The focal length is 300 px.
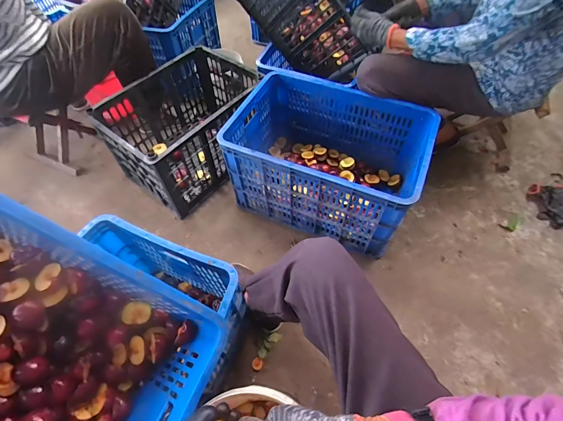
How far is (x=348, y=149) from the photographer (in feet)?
3.603

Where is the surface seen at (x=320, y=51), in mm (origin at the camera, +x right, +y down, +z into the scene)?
(141, -578, 1081)

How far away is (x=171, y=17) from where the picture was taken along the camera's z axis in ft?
4.366

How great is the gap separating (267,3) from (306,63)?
24.2cm

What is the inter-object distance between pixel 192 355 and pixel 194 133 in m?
0.595

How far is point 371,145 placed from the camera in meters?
1.042

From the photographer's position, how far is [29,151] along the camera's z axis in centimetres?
116.6

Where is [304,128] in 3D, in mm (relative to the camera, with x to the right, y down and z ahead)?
(86, -307, 1113)

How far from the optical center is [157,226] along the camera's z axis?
41.63 inches

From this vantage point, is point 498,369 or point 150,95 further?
point 150,95

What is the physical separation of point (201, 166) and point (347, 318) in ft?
2.409

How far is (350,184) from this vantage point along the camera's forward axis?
718mm

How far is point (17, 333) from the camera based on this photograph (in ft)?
1.555

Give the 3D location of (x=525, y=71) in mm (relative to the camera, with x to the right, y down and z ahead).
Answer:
(673, -384, 827)

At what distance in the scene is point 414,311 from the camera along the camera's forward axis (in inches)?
33.18

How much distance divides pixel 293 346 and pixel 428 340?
362mm

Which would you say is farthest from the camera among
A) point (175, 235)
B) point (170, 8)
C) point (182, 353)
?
point (170, 8)

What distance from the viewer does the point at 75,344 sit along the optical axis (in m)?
0.530

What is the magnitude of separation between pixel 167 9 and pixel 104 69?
1.695ft

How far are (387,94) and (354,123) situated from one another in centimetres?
15.0

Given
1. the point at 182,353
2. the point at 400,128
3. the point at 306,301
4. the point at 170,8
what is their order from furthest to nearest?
the point at 170,8 > the point at 400,128 > the point at 182,353 > the point at 306,301

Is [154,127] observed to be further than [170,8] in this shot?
No

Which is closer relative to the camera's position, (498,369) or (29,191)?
(498,369)
